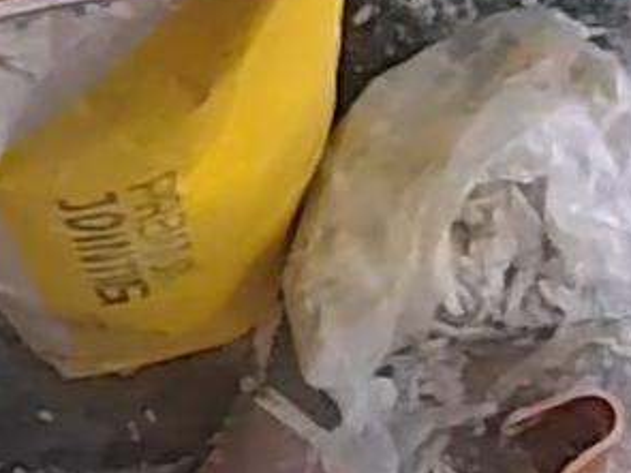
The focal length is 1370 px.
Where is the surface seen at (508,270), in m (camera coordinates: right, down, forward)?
(0.102, 0.018, 0.725)

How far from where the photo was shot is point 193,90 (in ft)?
1.813

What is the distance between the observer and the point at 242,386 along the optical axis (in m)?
0.761

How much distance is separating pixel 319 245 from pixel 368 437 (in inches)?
4.01

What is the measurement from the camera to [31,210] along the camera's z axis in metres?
0.569

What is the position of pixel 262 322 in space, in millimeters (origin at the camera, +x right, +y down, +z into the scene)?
(-30, 48, 765)

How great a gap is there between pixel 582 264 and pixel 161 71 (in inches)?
10.90

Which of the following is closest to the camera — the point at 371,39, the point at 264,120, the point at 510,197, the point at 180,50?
the point at 180,50

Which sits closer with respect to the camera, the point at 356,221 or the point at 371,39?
the point at 356,221

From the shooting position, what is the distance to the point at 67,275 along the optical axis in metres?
0.654

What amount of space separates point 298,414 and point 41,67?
0.873 ft

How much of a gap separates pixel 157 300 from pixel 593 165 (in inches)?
9.12

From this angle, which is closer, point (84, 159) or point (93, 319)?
point (84, 159)

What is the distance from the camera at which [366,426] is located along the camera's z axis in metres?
0.676

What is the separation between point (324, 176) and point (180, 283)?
0.318 feet

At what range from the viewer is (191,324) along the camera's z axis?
72.3cm

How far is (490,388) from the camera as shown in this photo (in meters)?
0.738

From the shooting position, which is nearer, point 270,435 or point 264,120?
point 264,120

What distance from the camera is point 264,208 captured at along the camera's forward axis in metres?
0.697

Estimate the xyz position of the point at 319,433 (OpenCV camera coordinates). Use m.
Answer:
(0.002, 0.105, 0.732)

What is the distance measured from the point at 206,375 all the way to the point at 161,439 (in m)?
0.043

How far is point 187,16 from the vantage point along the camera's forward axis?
1.782 feet

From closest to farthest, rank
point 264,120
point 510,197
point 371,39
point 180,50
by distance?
point 180,50, point 264,120, point 510,197, point 371,39
